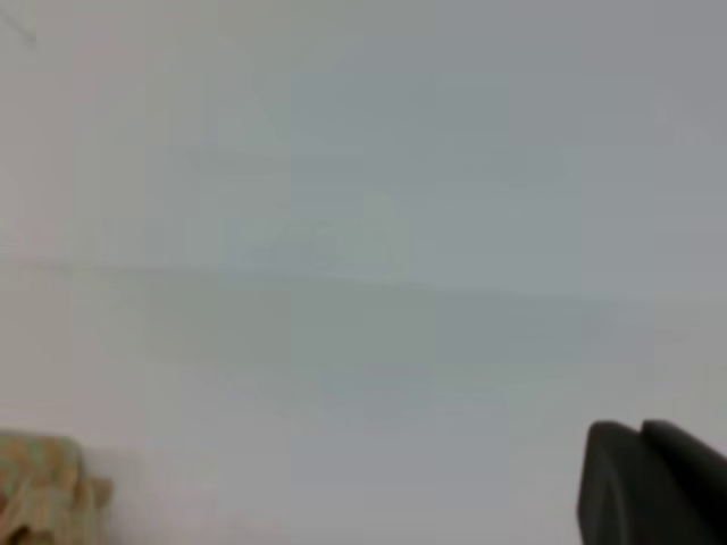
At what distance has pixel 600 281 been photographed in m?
0.475

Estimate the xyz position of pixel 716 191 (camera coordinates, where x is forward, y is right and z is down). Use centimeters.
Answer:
(44.0, 23.1, -6.4)

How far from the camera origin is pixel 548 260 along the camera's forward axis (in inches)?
18.75

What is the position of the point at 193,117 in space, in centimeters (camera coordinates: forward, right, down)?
(46.9, -10.6, -11.8)

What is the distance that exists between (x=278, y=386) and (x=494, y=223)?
182 millimetres

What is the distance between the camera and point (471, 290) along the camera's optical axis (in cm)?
48.5

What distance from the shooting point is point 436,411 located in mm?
437

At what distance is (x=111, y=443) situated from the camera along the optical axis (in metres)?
0.433

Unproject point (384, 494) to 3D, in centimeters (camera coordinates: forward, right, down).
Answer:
(41.5, 2.0, 12.1)

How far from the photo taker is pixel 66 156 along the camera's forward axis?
1.628ft

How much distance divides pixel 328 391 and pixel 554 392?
0.474 ft

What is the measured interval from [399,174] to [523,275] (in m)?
0.111

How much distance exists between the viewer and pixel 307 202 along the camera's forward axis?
0.478 meters

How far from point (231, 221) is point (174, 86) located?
9.7cm

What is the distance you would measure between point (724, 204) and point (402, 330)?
22.0 centimetres

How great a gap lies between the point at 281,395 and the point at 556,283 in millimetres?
203

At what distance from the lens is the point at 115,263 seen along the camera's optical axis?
505 mm

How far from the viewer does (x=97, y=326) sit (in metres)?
0.485
